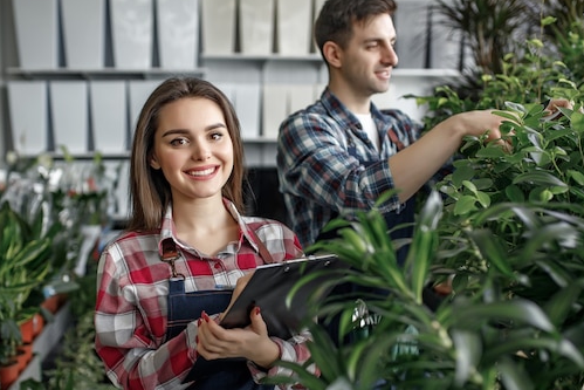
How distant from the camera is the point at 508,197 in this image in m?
1.06

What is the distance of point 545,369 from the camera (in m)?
0.73

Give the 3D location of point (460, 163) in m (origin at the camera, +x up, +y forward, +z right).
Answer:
(0.05, 1.24, 0.27)

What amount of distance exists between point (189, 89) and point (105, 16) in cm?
395

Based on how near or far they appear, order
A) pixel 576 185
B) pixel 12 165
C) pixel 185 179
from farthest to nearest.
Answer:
1. pixel 12 165
2. pixel 185 179
3. pixel 576 185

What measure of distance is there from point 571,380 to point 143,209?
0.88 metres

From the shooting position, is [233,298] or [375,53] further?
[375,53]

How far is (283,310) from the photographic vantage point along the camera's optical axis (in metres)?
1.22

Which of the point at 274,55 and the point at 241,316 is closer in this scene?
the point at 241,316

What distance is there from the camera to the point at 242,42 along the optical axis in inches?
203

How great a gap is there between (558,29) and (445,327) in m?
2.12

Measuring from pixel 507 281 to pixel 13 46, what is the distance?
5337 mm

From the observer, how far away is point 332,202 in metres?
1.93

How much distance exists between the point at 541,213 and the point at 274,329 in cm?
48

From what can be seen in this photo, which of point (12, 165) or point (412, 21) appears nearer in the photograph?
point (12, 165)

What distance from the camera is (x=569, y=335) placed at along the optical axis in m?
0.69

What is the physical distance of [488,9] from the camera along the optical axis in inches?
107

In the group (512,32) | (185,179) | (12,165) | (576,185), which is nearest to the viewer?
(576,185)

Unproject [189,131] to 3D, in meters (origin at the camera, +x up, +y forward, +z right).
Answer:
(0.12, 1.44, -0.19)

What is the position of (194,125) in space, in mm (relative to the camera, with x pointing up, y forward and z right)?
(129, 1443, -182)

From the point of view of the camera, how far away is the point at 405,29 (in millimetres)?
5113

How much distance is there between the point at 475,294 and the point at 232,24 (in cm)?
459

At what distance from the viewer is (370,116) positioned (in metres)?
2.28
